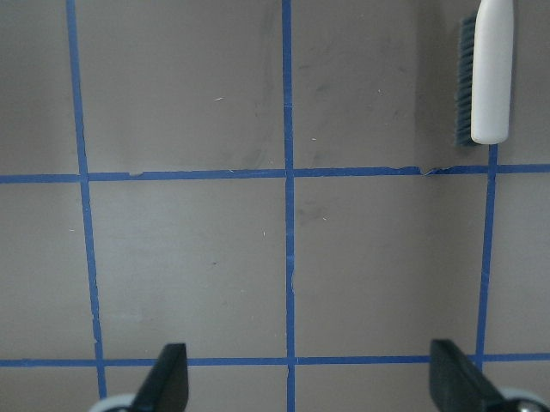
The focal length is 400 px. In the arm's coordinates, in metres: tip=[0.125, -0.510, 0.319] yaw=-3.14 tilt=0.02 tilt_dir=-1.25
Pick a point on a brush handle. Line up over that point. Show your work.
Brush handle: at (493, 42)
Where the gripper would land: (290, 232)
Offset right in the image: about 0.202 m
Offset up in the image: about 0.195 m
Image right, in the arm's axes = (cos(yaw), sin(yaw)) = (cos(-3.14), sin(-3.14)) = (-1.000, -0.002)
Image up, in the arm's axes = (-sin(yaw), cos(yaw)) = (0.002, -1.000)
Move = offset right * image right + offset up * image up = 0.202 * (-1.000, -0.002) + 0.195 * (0.002, -1.000) = (-0.202, -0.195) m
New position = tip + move = (0.125, -0.510) + (-0.202, -0.195) = (-0.077, -0.705) m
Distance to move = sqrt((-0.202)^2 + (-0.195)^2) = 0.281 m
Already lined up (within 0.02 m)? 0.281 >= 0.02, so no
